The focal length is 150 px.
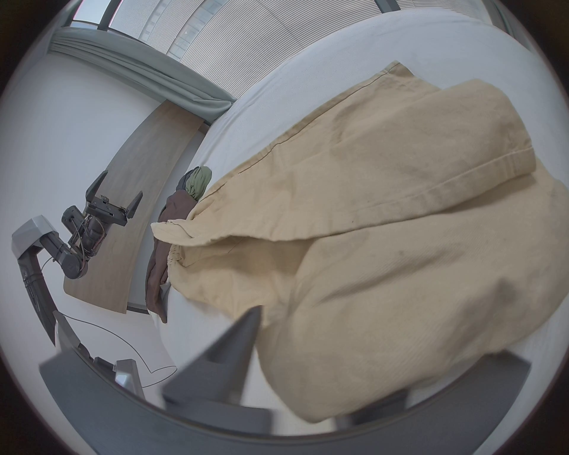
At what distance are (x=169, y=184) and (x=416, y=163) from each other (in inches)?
45.06

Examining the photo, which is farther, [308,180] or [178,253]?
[178,253]

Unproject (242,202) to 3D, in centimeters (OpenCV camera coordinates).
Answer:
(-6.1, -3.9, 22.4)

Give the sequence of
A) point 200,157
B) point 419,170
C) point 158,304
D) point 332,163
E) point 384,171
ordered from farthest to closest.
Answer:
point 200,157
point 158,304
point 332,163
point 384,171
point 419,170

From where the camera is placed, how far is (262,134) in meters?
0.27

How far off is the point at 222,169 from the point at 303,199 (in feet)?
0.95

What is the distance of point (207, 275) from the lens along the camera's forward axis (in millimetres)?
200

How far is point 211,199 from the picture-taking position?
28.5 centimetres

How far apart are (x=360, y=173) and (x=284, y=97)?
0.32 metres

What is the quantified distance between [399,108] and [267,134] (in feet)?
0.71

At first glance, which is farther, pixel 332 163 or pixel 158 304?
pixel 158 304

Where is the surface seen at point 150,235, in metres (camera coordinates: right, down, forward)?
(-0.760, 0.038, 0.706)

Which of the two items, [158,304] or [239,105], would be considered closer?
[158,304]

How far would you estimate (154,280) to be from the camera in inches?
13.10

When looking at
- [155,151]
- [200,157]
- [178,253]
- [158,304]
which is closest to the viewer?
[178,253]

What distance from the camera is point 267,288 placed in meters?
0.14

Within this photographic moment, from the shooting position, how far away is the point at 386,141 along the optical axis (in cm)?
10.1

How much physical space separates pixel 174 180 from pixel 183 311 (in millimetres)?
943

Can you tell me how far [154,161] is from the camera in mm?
761

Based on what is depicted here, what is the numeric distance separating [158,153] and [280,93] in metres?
0.95

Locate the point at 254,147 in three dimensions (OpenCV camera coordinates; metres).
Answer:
(-0.055, -0.153, 0.268)

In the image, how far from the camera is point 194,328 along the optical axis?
194mm

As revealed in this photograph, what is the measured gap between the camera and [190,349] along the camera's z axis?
0.19 metres
